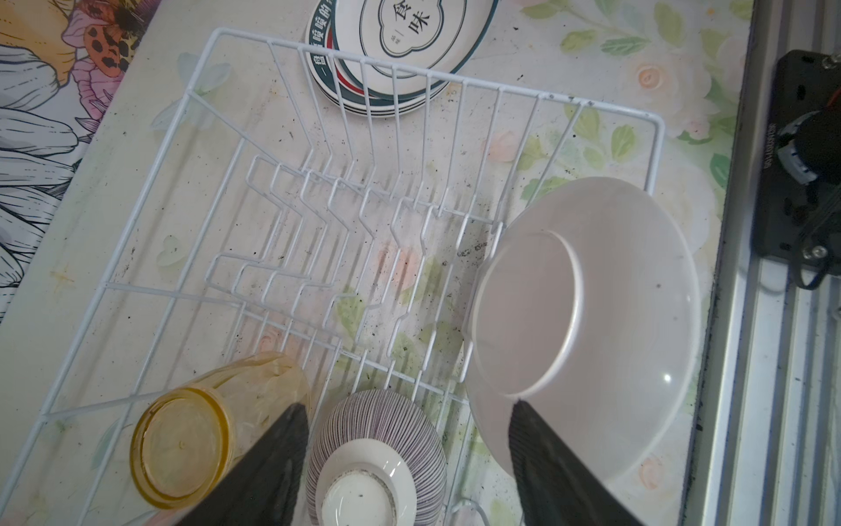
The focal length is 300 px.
Q1. farther from the fingertips — the amber tumbler at x=182, y=446 or the white plate at x=591, y=319?
A1. the amber tumbler

Q2. Relative to the gripper, is the ribbed grey-purple bowl at x=378, y=437 positioned on the left or the right in this image?
A2. left

Q3. To get the white plate at x=591, y=319 onto the ribbed grey-purple bowl at x=378, y=437, is the required image direction down or up?
A3. down

Q4. Does pushing the gripper 5 cm ahead make its fingertips overshoot the ribbed grey-purple bowl at x=378, y=437? (Y/N)
A4. N

